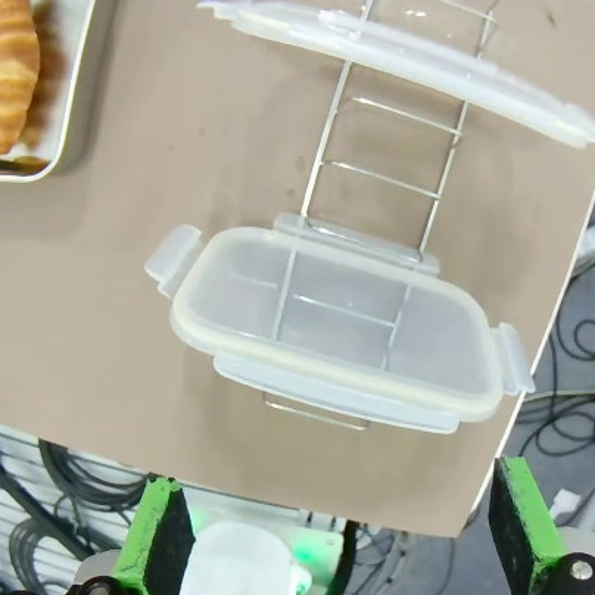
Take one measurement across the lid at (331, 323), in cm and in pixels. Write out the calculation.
Real size ~ 22.7 cm
Endpoints: (148, 271), (531, 380)
Apparent size = sqrt((531 - 148)**2 + (380 - 271)**2) = 398 px
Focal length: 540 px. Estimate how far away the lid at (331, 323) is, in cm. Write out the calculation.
Depth = focal length * real size / apparent size = 540 * 22.7 / 398 = 30.8 cm
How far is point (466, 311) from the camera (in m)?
0.35
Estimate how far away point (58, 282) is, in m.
0.40
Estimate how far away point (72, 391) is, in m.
0.43
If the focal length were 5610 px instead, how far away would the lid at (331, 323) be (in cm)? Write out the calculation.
Depth = focal length * real size / apparent size = 5610 * 22.7 / 398 = 320.0 cm
